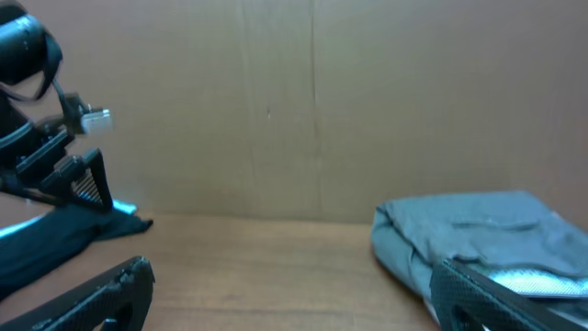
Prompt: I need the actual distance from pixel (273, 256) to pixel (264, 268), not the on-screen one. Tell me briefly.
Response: From pixel (273, 256) to pixel (264, 268) it is 3.9 centimeters.

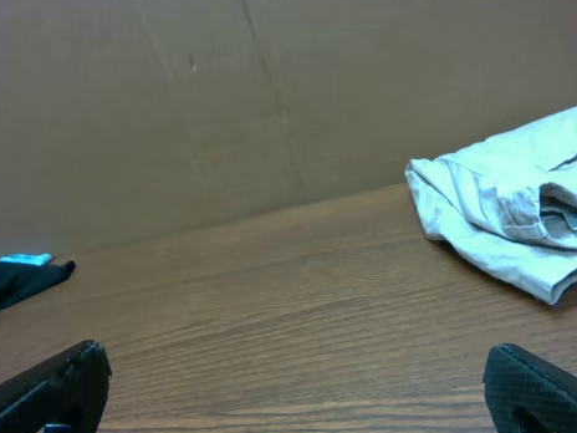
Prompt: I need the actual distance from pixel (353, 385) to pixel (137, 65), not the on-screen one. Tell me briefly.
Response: From pixel (353, 385) to pixel (137, 65) it is 51.7 centimeters.

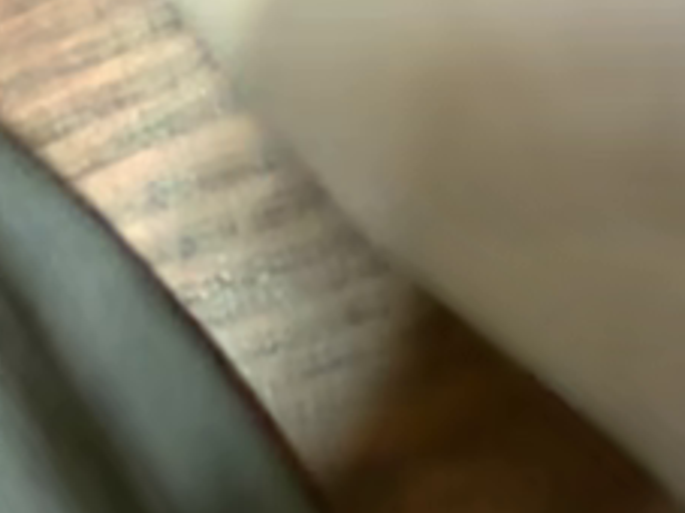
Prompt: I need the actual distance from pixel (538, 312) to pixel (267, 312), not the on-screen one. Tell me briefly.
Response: From pixel (538, 312) to pixel (267, 312) it is 2.4 centimeters.

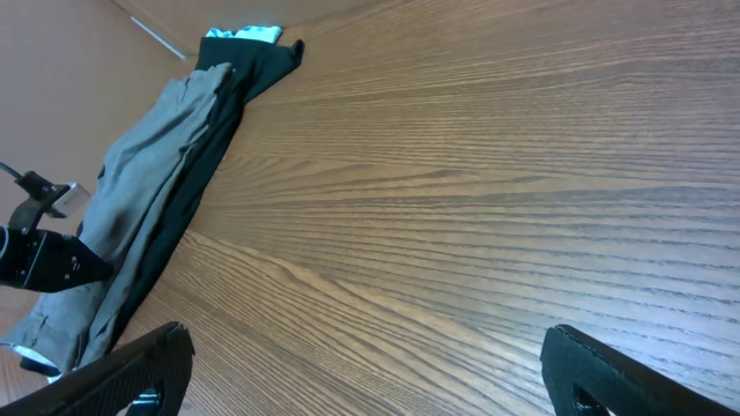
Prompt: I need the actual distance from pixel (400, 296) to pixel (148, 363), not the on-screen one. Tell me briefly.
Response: From pixel (400, 296) to pixel (148, 363) it is 23.6 centimeters.

